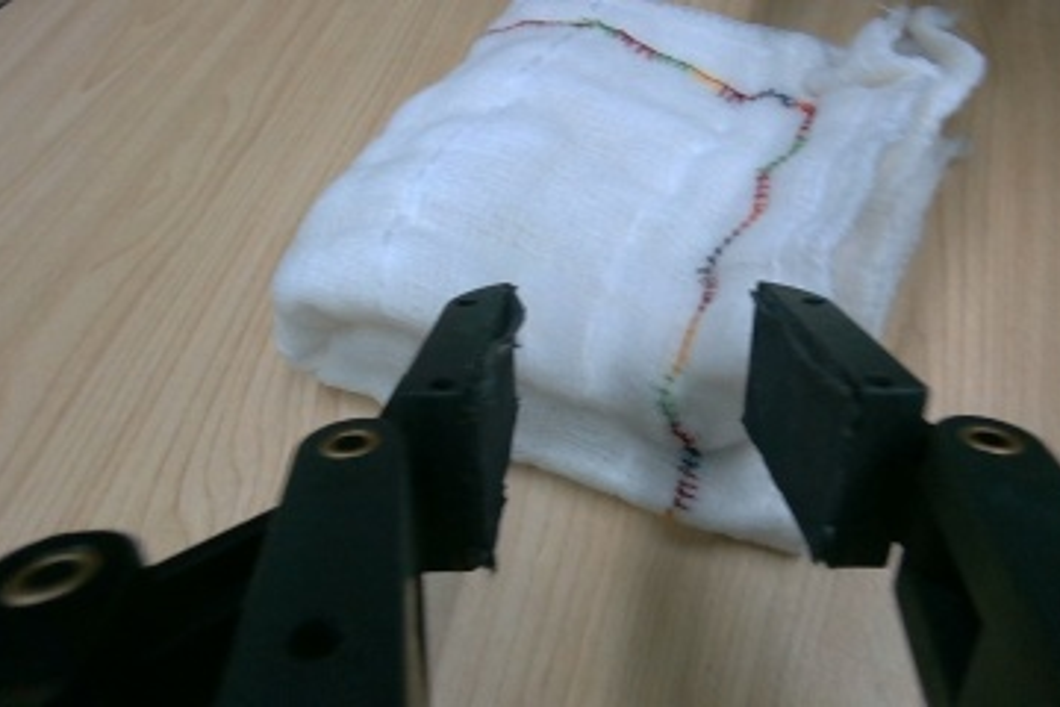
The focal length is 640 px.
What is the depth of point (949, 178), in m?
0.177
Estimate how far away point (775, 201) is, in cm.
14.7
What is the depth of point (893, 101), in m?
0.156
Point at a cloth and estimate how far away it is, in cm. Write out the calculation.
Position in the image: (658, 154)
Edges: (402, 111), (891, 298)
Span in pixels = √((891 - 402)² + (298 - 111)²) = 524 px
Real span ≈ 12.8 cm
Distance from the camera = focal length × real span / span in pixels = 640 × 12.8 / 524 = 15.6 cm
